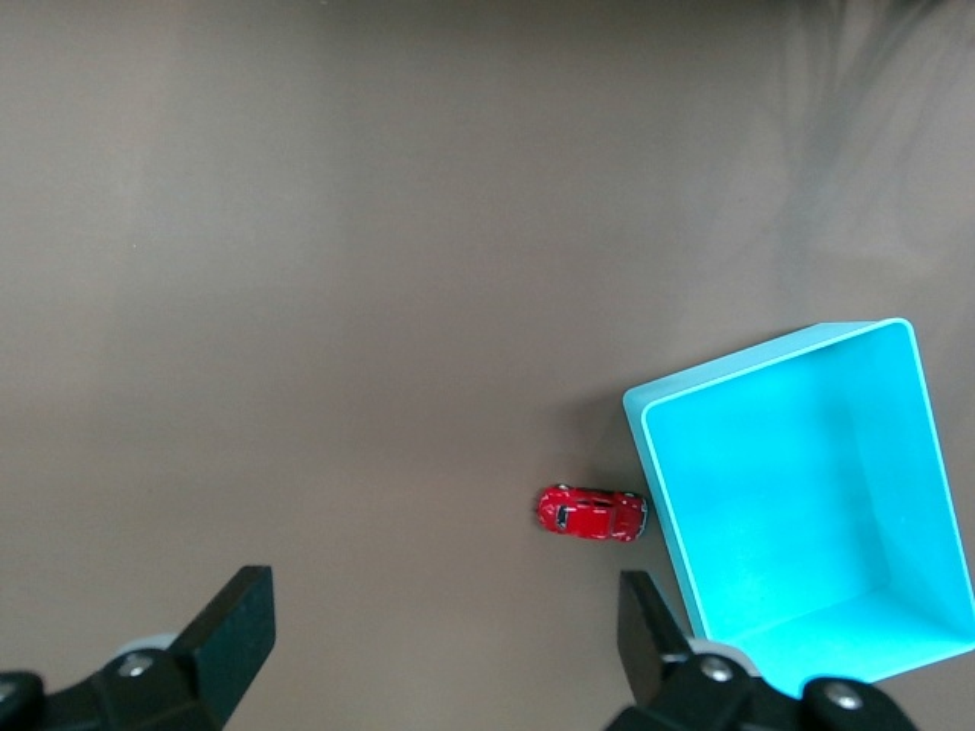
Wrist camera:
Where's the red beetle toy @ (573, 510) relative to the claw, left or right?

right

How much farther forward along the approach axis is the red beetle toy @ (573, 510) than the fingertips in centimeters?

39 cm

